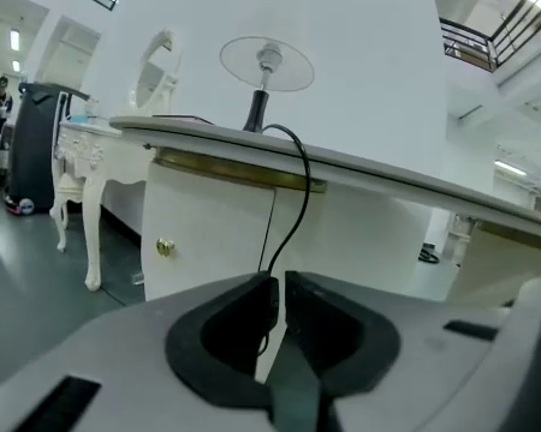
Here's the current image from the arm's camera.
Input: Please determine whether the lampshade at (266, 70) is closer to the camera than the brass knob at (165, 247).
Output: No
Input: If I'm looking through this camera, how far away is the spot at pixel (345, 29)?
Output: 51.6 cm
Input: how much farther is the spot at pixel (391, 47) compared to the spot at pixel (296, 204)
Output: 20.1 cm
